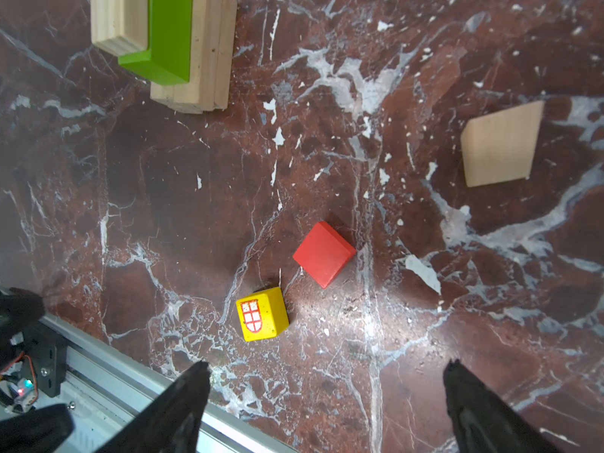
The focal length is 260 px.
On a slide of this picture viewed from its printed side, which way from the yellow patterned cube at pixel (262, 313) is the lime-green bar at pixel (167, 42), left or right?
Left.

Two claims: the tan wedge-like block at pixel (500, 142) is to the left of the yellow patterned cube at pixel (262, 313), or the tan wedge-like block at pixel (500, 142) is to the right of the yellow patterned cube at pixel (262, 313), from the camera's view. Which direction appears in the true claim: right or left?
Right.

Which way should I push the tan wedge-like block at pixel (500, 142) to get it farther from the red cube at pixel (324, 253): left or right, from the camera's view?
Right.

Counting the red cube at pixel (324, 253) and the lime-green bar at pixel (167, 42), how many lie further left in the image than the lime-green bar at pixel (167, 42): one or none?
None.

